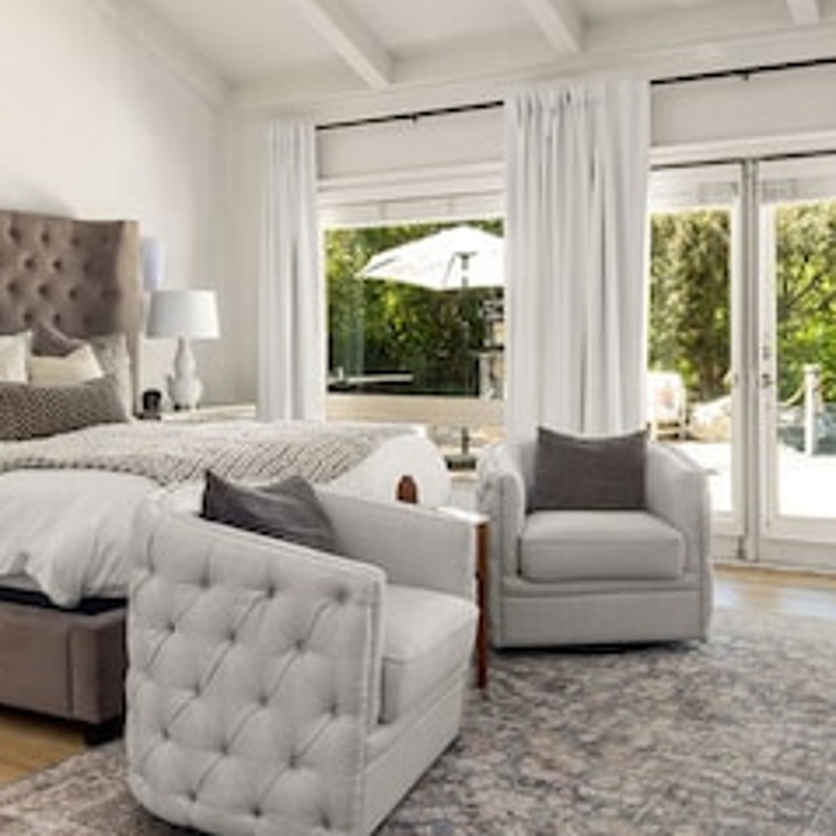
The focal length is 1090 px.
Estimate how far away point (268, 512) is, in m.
2.777
